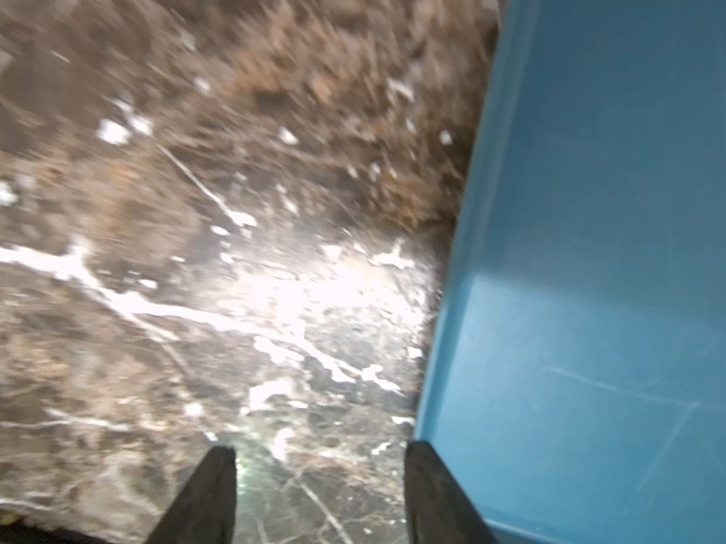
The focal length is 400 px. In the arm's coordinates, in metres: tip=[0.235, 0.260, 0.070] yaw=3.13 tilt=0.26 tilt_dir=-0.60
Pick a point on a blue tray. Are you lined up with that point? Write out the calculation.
Blue tray: pixel (658, 417)
Spot straight below the gripper: (357, 324)
Gap right in the picture ~ 0.102 m
Gap up in the picture ~ -0.017 m
Picture right, in the arm's axes = (cos(yaw), sin(yaw)) = (cos(3.13), sin(3.13)) = (-1.000, 0.012)
Picture up, in the arm's axes = (-sin(yaw), cos(yaw)) = (-0.012, -1.000)
Move = gap right * picture right + gap up * picture up = 0.102 * (-1.000, 0.012) + (-0.017) * (-0.012, -1.000) = (-0.102, 0.018) m
Target = tip + move = (0.235, 0.260) + (-0.102, 0.018) = (0.133, 0.278) m
Distance to move = sqrt((-0.102)**2 + 0.018**2) = 0.104 m
Lined up (within 0.02 m)? 0.104 >= 0.02, so no
